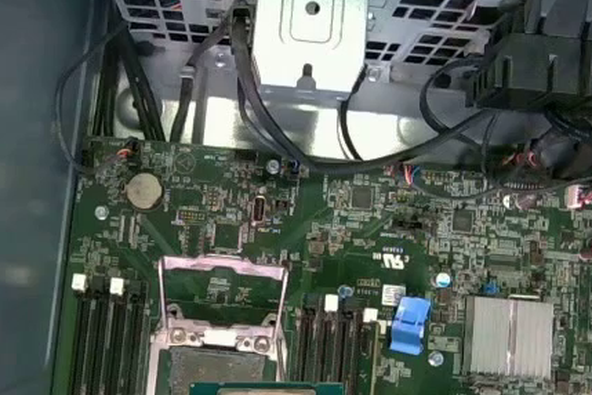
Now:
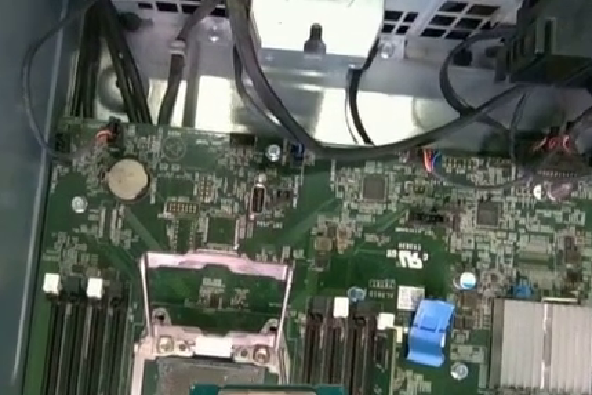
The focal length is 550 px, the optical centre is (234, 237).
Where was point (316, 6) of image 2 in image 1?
[308, 48]
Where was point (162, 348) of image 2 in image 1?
[175, 339]
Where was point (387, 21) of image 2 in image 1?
[373, 50]
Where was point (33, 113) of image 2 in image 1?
[63, 134]
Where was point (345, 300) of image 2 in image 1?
[335, 297]
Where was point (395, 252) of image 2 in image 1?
[380, 254]
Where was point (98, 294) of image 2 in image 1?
[119, 292]
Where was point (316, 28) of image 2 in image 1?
[307, 67]
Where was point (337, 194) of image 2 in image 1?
[329, 203]
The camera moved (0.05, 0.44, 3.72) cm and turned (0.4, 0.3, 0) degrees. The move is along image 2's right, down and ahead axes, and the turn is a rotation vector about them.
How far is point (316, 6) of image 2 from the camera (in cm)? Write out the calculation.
Same point in image 1: (308, 48)
Lens distortion: small
With the camera's turn undone = (308, 48) rotated by (-0.4, -0.3, 0) degrees = (305, 52)
Disparity in y = 52 - 6 = 46 px
Pixels from centre = 52 - 237 = -185 px
Depth = (focal length * move down - pixels from centre * move ahead) / disparity = (550 * 0.44 - (-185) * 3.72) / 46 = (242 - (-688.2)) / 46 = 930.2 / 46 = 20.2 cm
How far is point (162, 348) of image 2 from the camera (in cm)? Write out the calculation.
Same point in image 1: (175, 339)
Lens distortion: small
With the camera's turn undone = (175, 339) rotated by (-0.4, -0.3, 0) degrees = (172, 343)
Disparity in x = 172 - 162 = 10 px
Pixels from centre = 172 - 234 = -62 px
Depth = (focal length * move right - pixels from centre * move ahead) / disparity = (550 * 0.05 - (-62) * 3.72) / 10 = (27.5 - (-230.64)) / 10 = 258.14 / 10 = 25.8 cm
